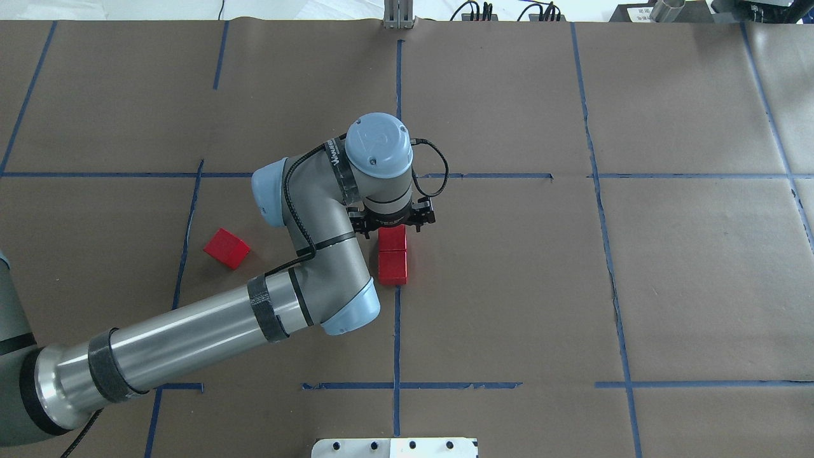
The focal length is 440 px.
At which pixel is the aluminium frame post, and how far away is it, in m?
(397, 14), 0.992 m
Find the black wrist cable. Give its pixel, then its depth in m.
(413, 141), 0.928 m
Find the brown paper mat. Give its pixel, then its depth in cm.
(616, 260), 83.5 cm
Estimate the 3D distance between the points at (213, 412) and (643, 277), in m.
0.793
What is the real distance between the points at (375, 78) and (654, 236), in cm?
65.7
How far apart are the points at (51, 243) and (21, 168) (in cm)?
19.0
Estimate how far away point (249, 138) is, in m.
0.928
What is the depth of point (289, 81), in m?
0.979
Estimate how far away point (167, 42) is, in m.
1.016
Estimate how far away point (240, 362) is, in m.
0.766
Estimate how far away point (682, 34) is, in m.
1.028
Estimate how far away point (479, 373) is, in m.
0.766
